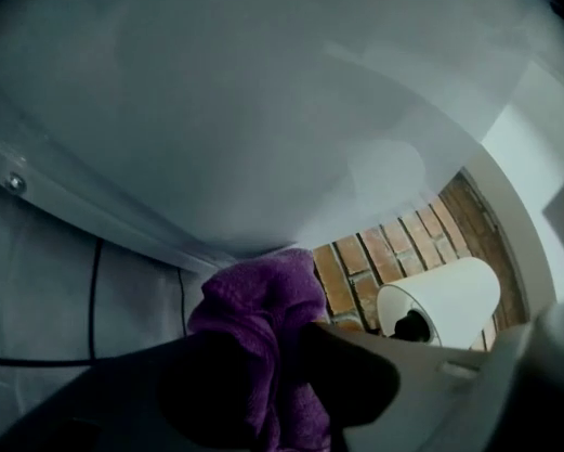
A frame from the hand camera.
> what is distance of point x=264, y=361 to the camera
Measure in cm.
About 6.7 cm.
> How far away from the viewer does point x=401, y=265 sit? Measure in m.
The depth is 0.304 m.
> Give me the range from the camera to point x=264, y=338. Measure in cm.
Estimated at 7.2 cm.
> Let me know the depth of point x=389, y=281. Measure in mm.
About 294 mm.
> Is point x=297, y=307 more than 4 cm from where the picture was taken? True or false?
True
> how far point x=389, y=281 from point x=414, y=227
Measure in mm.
roughly 153 mm
